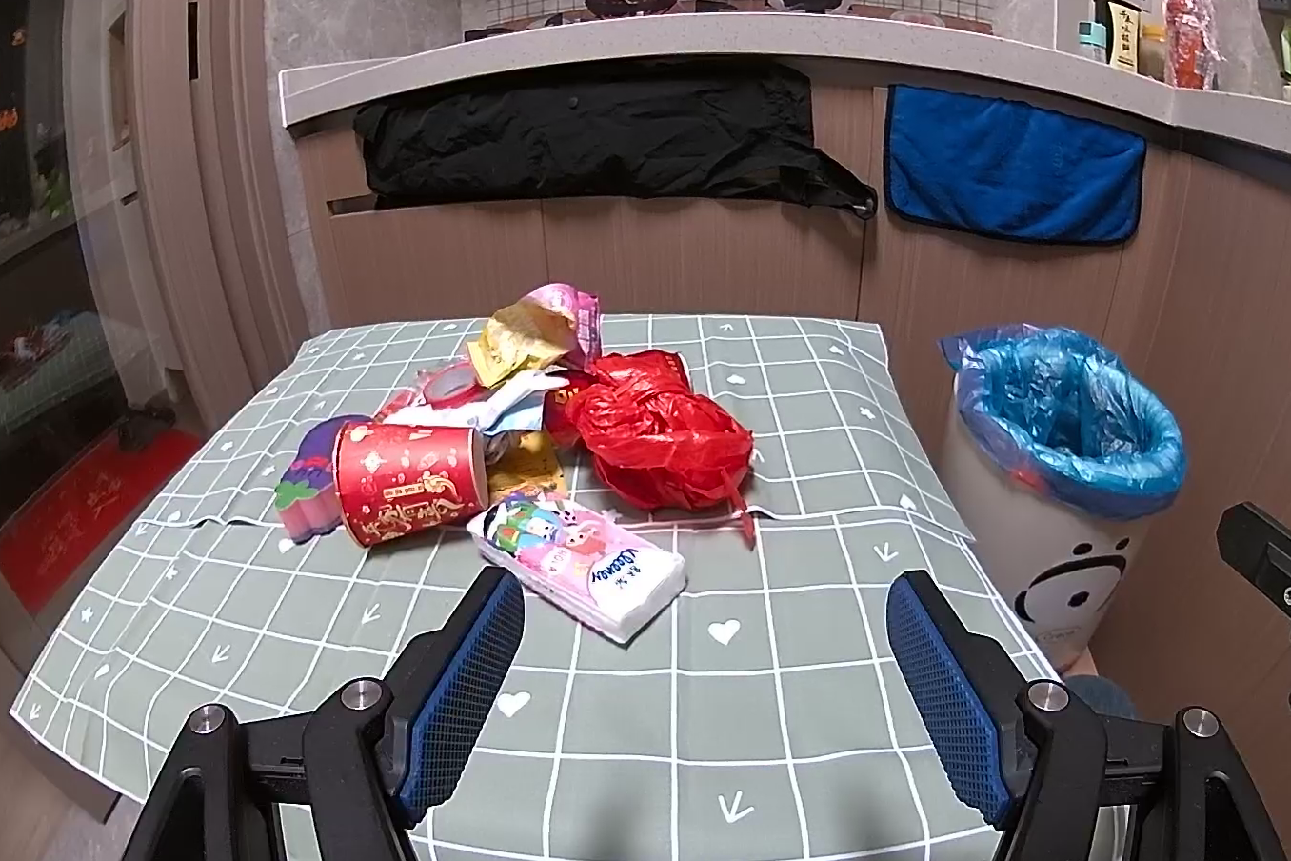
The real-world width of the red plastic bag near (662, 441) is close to 75 mm.
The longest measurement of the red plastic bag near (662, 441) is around 107 mm.
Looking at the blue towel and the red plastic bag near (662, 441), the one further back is the blue towel.
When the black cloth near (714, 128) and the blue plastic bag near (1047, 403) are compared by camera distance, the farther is the black cloth.
